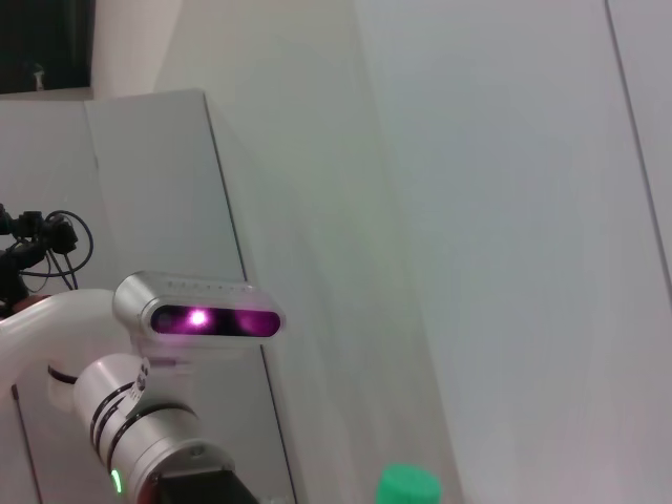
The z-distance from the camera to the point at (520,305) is sixty-six centimetres.
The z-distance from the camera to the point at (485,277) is seventy centimetres.
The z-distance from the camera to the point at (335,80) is one hundred twenty-three centimetres.
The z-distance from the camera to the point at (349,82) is one hundred twenty centimetres.
